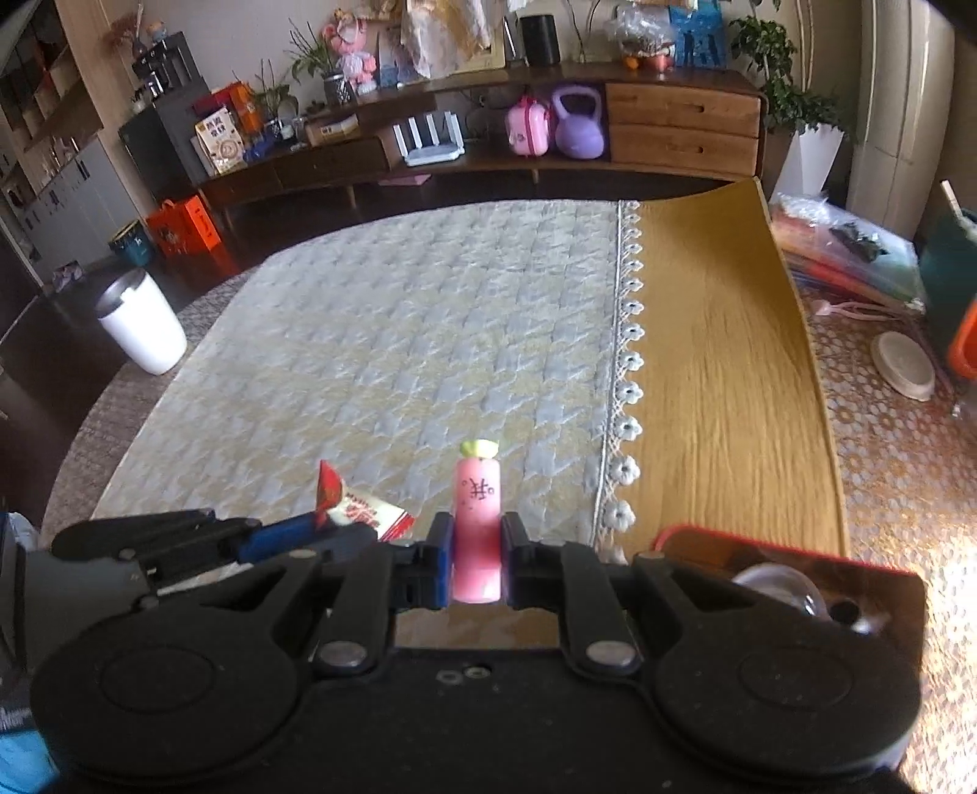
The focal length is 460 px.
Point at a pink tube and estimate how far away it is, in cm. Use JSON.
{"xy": [476, 582], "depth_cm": 13.1}
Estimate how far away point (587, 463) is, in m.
0.317
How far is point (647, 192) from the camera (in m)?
1.395
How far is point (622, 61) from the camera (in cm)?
119.3
